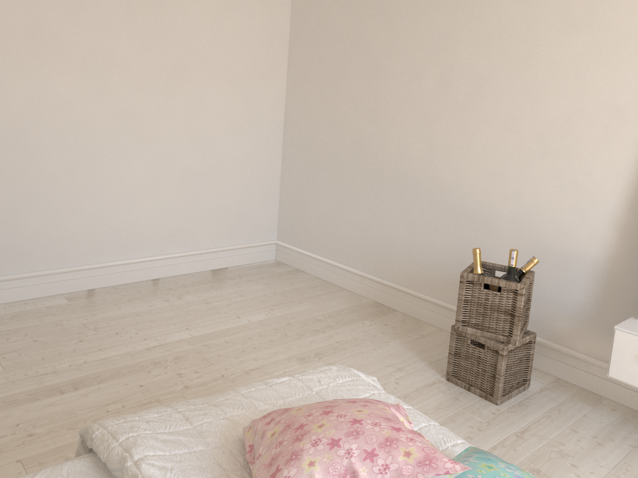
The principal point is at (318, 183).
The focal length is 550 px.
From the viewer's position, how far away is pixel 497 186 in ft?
9.46

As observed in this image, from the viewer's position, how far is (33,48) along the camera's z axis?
3011 millimetres

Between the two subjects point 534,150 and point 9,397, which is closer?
point 9,397

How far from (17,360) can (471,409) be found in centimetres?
200

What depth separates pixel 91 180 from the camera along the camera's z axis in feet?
10.9

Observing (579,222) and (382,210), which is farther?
(382,210)

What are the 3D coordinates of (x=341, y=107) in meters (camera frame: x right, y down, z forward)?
(0.15, -0.52, 3.74)

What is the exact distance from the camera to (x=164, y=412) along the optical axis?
4.01 feet

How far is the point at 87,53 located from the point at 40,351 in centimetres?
167

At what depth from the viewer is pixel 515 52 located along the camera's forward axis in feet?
9.11

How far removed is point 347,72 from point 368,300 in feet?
4.97

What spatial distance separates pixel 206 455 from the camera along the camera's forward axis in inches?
42.6

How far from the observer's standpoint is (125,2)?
330 centimetres

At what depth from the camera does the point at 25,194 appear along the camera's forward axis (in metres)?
3.09

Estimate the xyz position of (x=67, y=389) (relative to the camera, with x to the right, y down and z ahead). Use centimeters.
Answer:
(-103, 84, 225)

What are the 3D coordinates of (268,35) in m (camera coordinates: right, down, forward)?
(-0.37, -1.08, 4.01)

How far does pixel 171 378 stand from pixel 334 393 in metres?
1.27

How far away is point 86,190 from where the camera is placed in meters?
3.31

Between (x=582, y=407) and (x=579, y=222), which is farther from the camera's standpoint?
(x=579, y=222)

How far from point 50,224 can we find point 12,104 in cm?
71

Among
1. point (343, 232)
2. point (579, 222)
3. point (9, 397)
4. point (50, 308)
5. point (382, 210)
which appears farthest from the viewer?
point (343, 232)

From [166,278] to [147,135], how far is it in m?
0.97

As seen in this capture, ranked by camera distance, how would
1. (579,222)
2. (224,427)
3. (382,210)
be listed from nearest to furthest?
(224,427) → (579,222) → (382,210)
